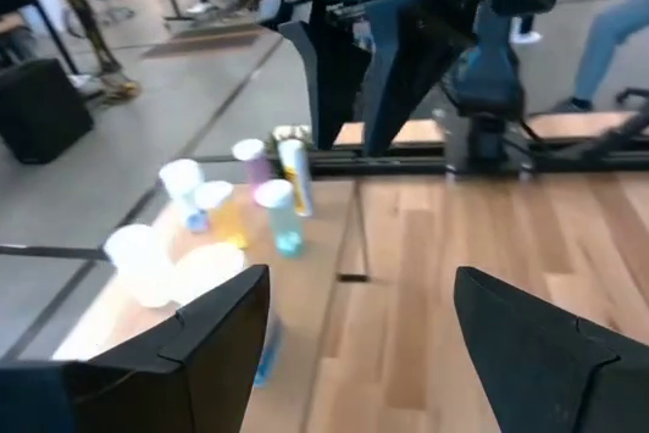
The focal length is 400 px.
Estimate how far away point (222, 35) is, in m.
4.822
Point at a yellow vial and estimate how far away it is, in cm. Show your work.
Location: (214, 196)
Edges: (208, 220), (238, 211)
Apparent size = √((238 - 208)² + (220 - 211)²) = 31 px
Real size ≈ 2.6 cm
Distance from the camera = focal length × real size / apparent size = 400 × 2.6 / 31 = 33.5 cm
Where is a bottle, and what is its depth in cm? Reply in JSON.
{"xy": [292, 153], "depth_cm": 32.6}
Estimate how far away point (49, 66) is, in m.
2.840
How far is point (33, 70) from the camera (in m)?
2.735
